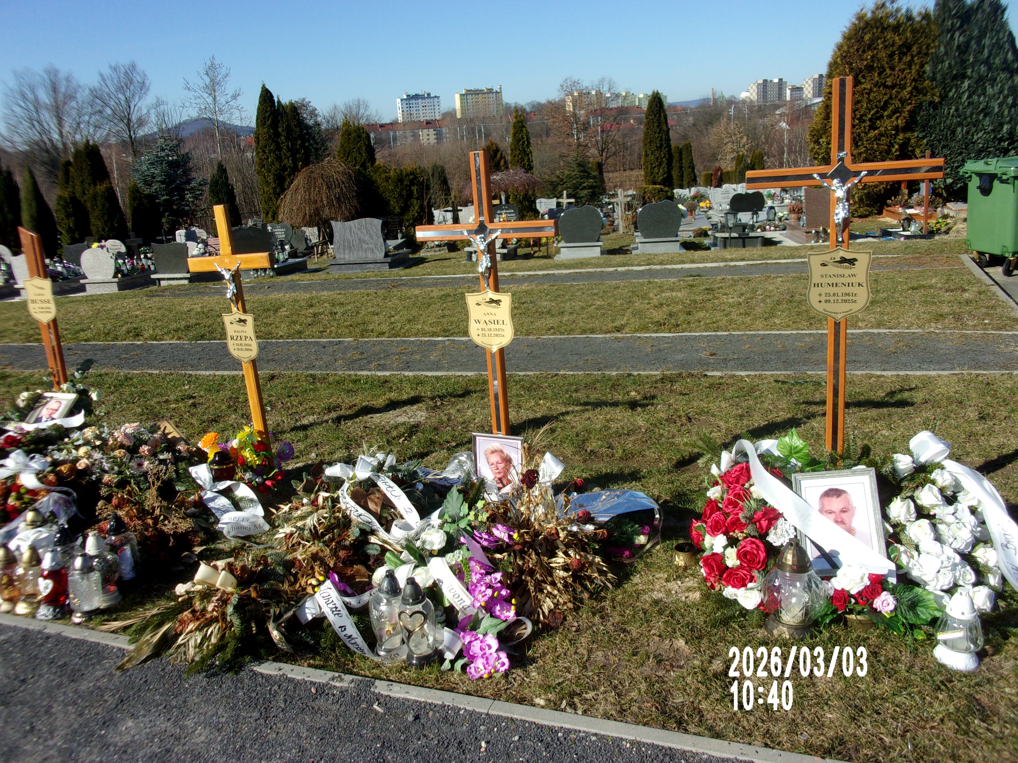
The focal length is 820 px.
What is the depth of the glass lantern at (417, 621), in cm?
261.1
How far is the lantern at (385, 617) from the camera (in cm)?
266.8
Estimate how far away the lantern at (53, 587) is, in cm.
323.9
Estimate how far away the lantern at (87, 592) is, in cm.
308.0
